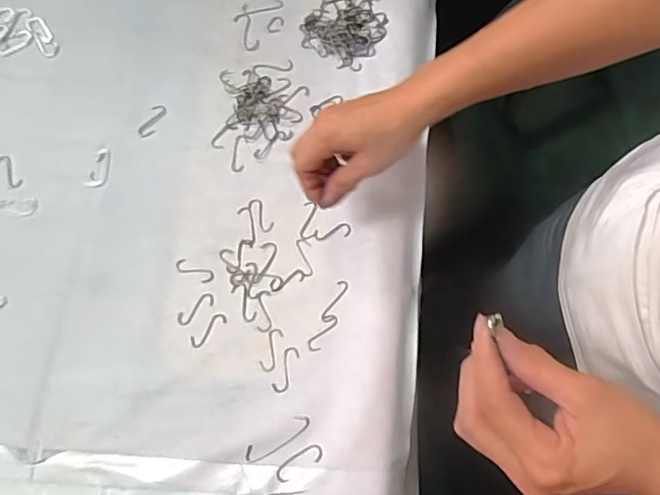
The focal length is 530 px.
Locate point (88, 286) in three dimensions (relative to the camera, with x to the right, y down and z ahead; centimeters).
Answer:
(-21.7, 3.7, 55.1)

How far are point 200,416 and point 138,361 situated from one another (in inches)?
3.07

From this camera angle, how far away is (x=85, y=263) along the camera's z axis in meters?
0.557

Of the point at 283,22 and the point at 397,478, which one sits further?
the point at 283,22

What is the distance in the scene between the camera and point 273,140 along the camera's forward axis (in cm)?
54.7

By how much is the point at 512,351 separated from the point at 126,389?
383 millimetres

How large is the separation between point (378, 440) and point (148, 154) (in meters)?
0.360

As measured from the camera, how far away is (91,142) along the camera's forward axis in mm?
591

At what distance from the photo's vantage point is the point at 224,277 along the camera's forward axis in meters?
0.526

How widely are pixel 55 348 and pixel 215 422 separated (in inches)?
6.53

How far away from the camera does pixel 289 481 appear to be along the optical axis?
0.465 metres

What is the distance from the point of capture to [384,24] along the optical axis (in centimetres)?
55.0

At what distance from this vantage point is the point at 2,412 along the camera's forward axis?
1.770ft

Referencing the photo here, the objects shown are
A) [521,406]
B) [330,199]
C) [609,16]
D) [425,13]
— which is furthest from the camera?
[425,13]

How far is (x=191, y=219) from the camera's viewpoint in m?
0.547

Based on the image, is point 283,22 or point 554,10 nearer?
point 554,10

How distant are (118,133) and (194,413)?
29.0 cm

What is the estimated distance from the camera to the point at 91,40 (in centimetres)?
62.6

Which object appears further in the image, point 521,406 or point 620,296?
point 620,296

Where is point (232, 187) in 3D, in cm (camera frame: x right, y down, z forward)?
(-8.9, -5.7, 54.5)

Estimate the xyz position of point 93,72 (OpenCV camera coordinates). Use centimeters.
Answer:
(-23.6, -18.1, 61.4)

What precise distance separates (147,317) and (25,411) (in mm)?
130

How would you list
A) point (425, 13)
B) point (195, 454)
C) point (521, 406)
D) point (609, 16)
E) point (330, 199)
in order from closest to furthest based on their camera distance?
point (521, 406) < point (609, 16) < point (330, 199) < point (195, 454) < point (425, 13)
